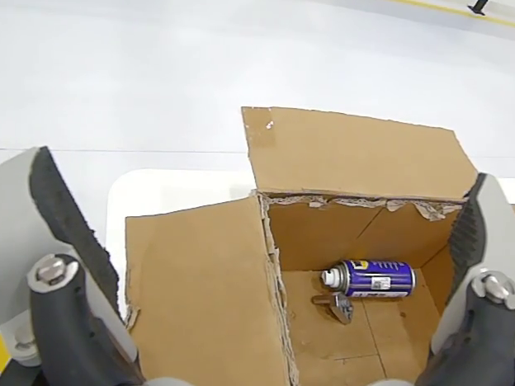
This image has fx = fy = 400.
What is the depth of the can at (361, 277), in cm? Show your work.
Real span ~ 12.0 cm
Edge pixels: (321, 277), (414, 279)
Span in pixels = sqrt((414 - 321)**2 + (279 - 277)**2) = 93 px
Distance from the camera = focal length * real span / span in pixels = 400 * 12.0 / 93 = 51.6 cm
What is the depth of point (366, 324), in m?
0.487
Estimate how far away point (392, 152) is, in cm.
46.3
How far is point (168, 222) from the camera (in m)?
0.353
